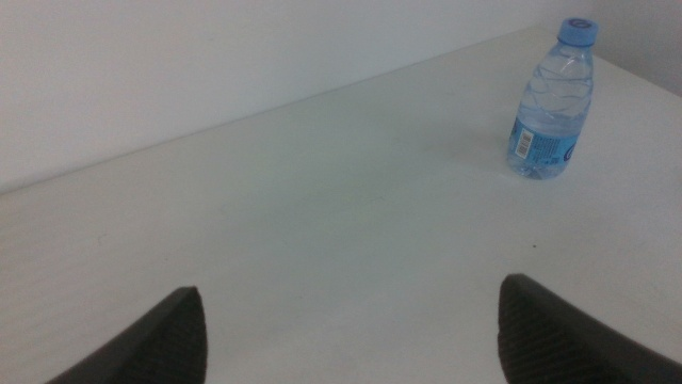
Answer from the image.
How much further away from here is the spot at (344, 170) than the spot at (257, 354)? No need to be exact.
17cm
How much further away from here is the spot at (344, 100) than the bottle at (552, 101)? No need to be exact.
19cm
How much further away from here is the spot at (591, 160) than the spot at (679, 319)? No need to be exact.
15cm
How much further away from here is the spot at (103, 187) than the spot at (638, 273)? No need to be exact.
10cm
what's the real distance the bottle at (552, 101) to the spot at (257, 354)
No need to be exact.
35cm
Estimate the distance that separates the spot at (638, 273) and the spot at (679, 319). No need to be exact.
5cm
